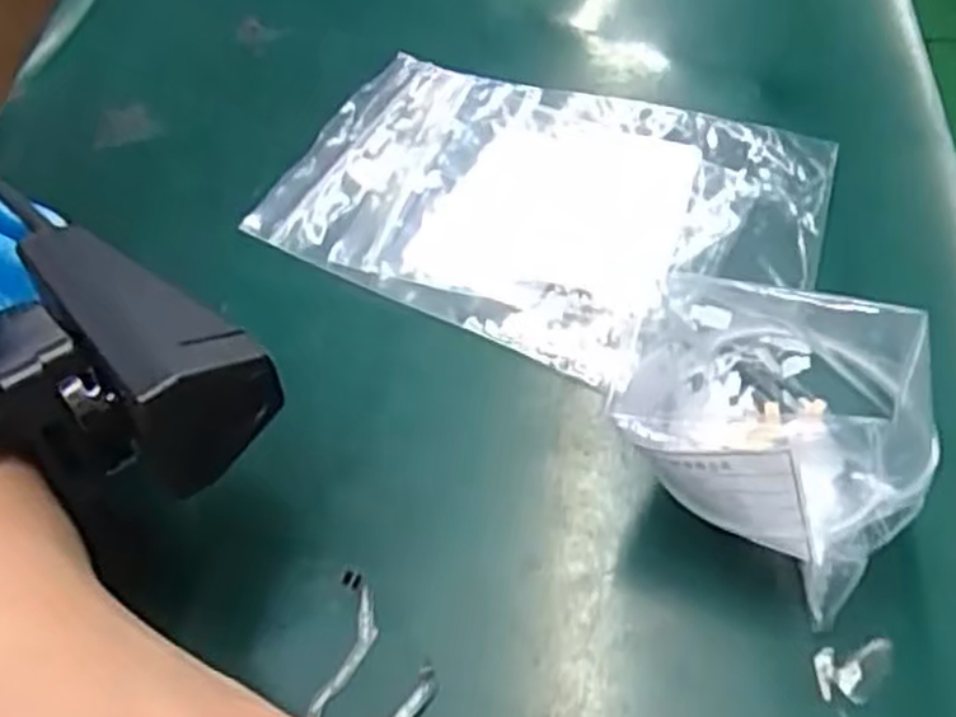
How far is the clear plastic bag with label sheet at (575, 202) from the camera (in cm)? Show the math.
Edges: (281, 176), (813, 285)
True size ≈ 18.4 cm
Size in pixels = sqrt((813 - 281)^2 + (285 - 176)^2) = 543 px
Focal length ≈ 950 px
Distance = focal length * true size / size in pixels = 950 * 18.4 / 543 = 32.2 cm
